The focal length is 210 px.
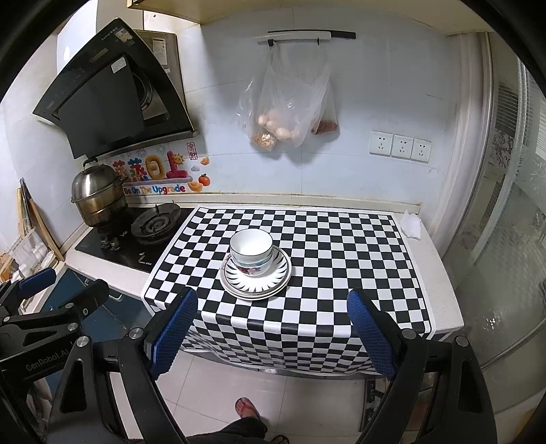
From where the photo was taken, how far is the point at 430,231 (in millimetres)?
708

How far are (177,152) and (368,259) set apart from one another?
87.9 cm

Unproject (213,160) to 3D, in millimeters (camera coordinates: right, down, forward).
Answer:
(-248, -302, 837)

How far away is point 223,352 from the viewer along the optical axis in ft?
2.120

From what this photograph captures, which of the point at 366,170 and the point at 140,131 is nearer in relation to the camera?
the point at 140,131

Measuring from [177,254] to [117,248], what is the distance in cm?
33.6

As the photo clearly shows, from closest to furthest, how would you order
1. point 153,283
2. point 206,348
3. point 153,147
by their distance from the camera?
point 153,283, point 206,348, point 153,147

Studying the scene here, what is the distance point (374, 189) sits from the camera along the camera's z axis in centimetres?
77.8

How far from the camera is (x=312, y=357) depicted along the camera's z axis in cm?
54.2

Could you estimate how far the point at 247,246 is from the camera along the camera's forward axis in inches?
20.96

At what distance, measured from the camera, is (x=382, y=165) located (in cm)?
70.5

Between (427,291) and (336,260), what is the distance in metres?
0.313

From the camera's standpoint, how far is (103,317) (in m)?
0.916

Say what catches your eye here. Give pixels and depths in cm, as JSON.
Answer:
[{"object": "checkered counter", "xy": [341, 246], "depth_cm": 67.6}]

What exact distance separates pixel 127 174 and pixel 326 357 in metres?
1.271

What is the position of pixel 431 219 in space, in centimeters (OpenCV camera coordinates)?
(68.1, -5.1, 70.6)

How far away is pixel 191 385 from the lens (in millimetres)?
924

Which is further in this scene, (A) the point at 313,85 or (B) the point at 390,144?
(B) the point at 390,144
